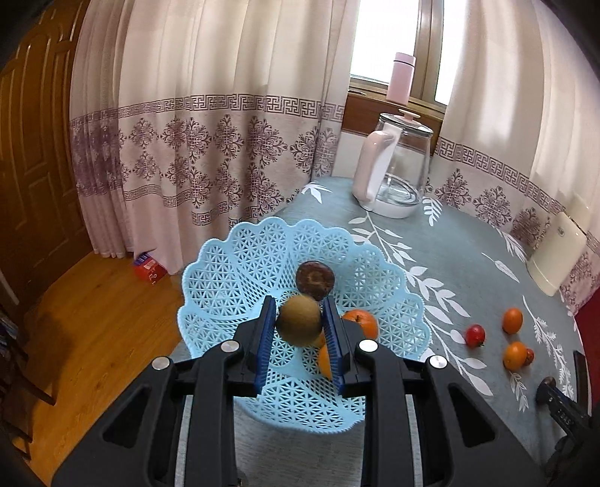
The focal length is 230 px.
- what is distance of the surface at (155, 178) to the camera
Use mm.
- 875 millimetres
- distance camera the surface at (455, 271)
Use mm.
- 315 millimetres
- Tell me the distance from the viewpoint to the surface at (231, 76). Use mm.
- 524 millimetres
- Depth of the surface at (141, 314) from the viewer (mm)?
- 921 millimetres
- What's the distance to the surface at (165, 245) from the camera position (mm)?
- 1036 millimetres
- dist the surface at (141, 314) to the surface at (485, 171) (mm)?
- 1494 millimetres
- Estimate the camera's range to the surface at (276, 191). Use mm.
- 679 millimetres
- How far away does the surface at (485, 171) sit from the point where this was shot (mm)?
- 465 millimetres
